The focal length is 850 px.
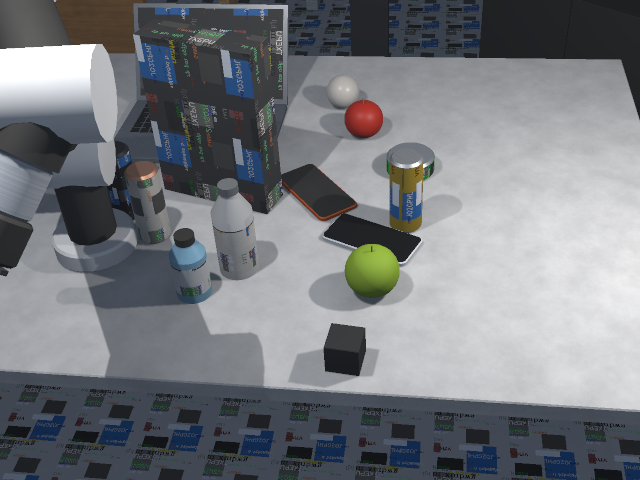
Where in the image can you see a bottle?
(234, 232)

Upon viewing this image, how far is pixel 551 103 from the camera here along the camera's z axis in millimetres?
1672

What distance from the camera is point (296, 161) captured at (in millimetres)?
1560

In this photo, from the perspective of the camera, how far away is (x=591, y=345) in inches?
46.09

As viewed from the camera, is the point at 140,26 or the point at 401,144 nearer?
the point at 401,144

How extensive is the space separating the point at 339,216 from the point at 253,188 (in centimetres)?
15.1

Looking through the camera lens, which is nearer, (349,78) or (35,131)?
(35,131)

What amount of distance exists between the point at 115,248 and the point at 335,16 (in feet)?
8.46

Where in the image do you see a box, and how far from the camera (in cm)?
(211, 110), 135.0 cm

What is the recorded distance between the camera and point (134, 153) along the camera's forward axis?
1587 mm

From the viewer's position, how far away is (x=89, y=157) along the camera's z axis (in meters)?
1.23

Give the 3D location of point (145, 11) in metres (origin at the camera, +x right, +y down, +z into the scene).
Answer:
(-0.350, -0.458, 1.699)

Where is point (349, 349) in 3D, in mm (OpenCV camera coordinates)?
(39, 145, 1123)

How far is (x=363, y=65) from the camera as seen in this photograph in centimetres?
183.5

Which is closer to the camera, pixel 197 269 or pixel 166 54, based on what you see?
pixel 197 269

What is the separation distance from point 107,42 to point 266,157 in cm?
203.7

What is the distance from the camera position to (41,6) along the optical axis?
927 millimetres

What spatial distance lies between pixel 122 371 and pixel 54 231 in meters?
0.32

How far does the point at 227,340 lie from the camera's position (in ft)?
3.98
